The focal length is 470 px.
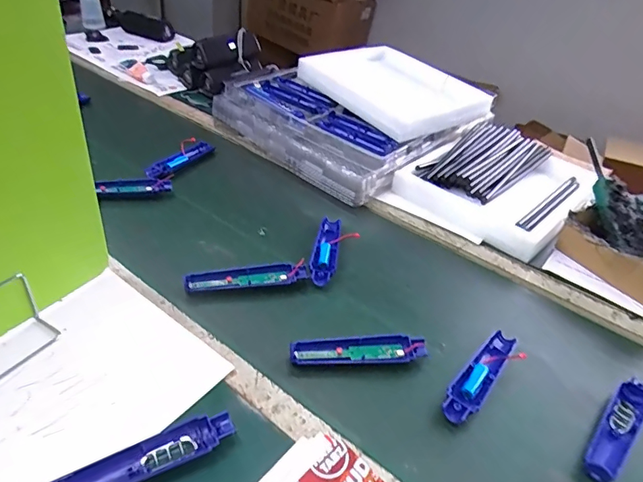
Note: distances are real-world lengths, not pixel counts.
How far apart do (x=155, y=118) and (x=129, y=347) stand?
717 mm

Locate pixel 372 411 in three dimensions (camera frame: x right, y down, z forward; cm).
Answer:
(6.1, 20.5, 56.4)

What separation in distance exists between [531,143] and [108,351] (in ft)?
3.130

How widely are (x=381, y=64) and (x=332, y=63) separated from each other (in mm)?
155

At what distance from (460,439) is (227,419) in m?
0.265

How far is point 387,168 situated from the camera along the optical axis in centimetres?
88.9

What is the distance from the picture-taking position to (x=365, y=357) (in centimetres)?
58.2

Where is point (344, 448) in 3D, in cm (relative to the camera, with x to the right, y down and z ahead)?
(2.3, 20.8, 46.9)

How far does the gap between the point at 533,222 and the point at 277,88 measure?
648 millimetres

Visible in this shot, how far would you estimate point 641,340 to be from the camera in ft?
2.230

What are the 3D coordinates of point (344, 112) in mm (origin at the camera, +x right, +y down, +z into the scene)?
(50, -286, 1043)

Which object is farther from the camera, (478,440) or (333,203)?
(333,203)

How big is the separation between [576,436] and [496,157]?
0.610 meters

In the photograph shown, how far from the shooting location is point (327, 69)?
1.163 meters

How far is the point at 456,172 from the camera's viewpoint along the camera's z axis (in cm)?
91.5

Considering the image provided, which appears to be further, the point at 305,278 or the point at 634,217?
the point at 634,217

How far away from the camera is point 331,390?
1.883ft

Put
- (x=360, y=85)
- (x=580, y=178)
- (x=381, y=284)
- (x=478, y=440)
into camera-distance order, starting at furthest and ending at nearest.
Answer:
(x=360, y=85) → (x=580, y=178) → (x=381, y=284) → (x=478, y=440)

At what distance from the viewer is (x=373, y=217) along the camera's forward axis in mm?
869

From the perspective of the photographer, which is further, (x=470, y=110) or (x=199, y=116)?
(x=199, y=116)

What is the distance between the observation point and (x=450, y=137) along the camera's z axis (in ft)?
3.391

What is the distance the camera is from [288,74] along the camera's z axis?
3.774 feet

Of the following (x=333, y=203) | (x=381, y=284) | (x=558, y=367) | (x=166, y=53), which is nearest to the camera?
(x=558, y=367)
